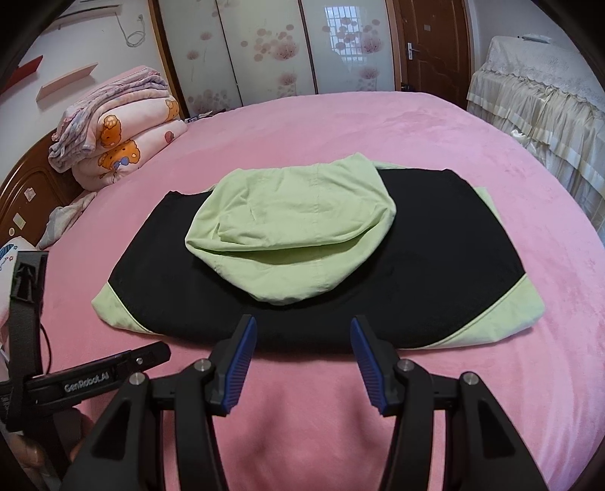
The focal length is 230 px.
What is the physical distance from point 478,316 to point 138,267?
433 mm

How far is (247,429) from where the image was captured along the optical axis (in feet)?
0.49

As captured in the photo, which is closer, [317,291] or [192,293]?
[317,291]

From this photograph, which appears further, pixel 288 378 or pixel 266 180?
pixel 266 180

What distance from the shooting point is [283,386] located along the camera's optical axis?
0.562 ft

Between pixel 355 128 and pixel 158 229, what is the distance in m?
0.56

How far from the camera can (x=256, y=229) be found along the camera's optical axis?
244 millimetres

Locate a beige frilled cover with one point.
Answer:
(548, 113)

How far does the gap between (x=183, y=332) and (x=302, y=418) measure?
14.5 centimetres

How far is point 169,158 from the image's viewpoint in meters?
0.75

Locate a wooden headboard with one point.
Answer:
[23,189]

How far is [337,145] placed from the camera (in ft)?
1.58

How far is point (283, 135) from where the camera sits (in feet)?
1.99

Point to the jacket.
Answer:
(435, 246)

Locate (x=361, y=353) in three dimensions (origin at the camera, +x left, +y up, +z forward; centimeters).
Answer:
(-2.6, -4.2, 9.6)

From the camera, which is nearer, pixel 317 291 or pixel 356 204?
pixel 317 291

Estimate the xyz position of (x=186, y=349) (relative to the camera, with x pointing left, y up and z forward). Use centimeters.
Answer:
(12.2, -9.4, 20.7)

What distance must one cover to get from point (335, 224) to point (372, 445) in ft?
0.71

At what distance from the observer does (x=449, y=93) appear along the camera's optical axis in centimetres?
178.4

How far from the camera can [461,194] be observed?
0.28 m

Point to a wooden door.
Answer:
(435,45)
